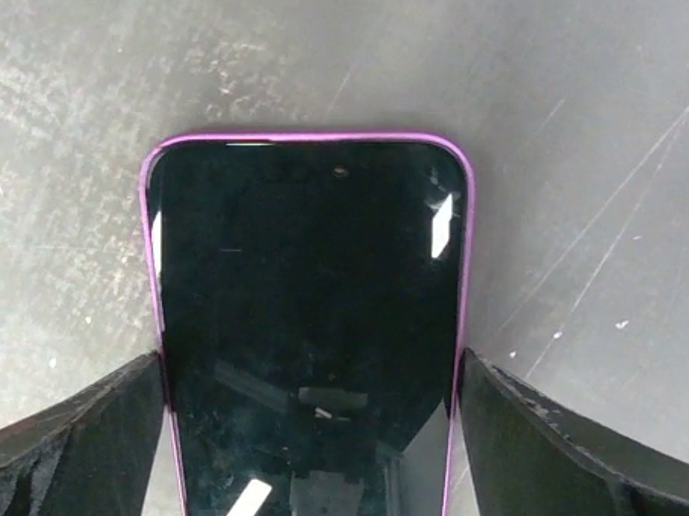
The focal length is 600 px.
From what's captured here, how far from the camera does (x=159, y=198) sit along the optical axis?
0.421 feet

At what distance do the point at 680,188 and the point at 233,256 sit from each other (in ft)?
0.339

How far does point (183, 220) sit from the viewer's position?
0.425ft

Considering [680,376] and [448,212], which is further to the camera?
[680,376]

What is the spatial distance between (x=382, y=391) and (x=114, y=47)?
3.87 inches

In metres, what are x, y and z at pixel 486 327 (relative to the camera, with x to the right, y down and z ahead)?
(0.035, 0.017, 0.148)

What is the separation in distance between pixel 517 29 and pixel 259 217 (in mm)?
67

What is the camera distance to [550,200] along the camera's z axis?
0.138 m

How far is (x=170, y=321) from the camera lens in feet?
0.450

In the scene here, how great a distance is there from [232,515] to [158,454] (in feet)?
0.086

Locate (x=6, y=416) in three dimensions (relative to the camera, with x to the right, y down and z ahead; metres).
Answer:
(-0.091, 0.043, 0.154)

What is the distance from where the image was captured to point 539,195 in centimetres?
13.8

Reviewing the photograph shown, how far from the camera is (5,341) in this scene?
14.7 centimetres

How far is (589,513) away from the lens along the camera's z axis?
0.078m

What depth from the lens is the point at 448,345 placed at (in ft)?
0.462

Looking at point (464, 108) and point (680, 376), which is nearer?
point (464, 108)

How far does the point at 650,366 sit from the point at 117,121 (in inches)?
5.64

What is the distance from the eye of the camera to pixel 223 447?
0.149 m

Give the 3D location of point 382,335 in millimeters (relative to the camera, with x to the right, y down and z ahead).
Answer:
(9, 18, 139)

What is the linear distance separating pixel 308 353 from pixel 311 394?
0.037ft
